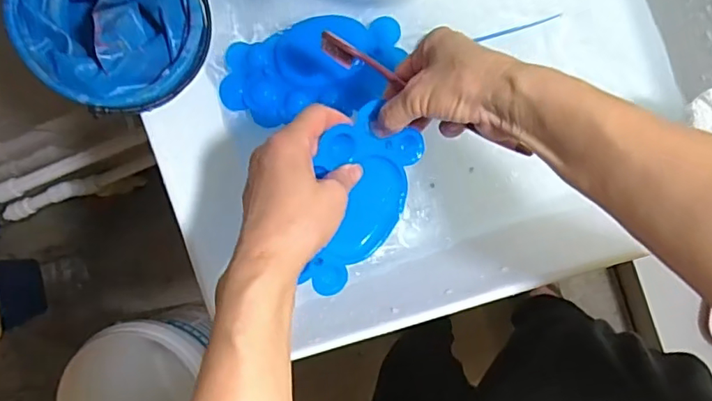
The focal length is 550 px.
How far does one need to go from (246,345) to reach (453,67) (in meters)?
0.214

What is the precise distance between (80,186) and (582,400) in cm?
103.3

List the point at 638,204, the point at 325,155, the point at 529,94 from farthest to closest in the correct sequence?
the point at 325,155 → the point at 529,94 → the point at 638,204

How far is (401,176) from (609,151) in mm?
177

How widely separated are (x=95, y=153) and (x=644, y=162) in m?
0.912

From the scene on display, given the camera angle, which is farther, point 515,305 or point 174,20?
point 515,305

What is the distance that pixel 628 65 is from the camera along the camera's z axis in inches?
18.92

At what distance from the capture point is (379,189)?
44.3cm

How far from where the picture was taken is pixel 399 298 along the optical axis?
0.460 m

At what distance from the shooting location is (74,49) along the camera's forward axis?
42.4 cm

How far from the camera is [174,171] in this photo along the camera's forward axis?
476 mm

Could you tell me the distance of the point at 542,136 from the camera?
336mm

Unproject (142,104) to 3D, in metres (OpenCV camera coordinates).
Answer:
(-0.164, -0.073, 0.427)

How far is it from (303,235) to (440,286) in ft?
0.497

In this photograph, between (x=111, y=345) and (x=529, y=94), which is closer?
(x=529, y=94)

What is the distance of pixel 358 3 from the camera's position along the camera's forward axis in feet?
1.668

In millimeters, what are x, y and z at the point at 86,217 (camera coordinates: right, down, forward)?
(-641, 40, 1322)

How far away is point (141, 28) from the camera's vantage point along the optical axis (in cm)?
42.8

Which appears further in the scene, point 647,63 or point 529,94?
point 647,63

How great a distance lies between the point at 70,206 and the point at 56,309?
11.16 inches

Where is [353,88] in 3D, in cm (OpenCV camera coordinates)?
(-0.2, -10.1, 50.5)

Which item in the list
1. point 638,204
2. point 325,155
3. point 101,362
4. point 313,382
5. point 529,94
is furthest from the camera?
point 313,382

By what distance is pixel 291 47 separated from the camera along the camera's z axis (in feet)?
1.686
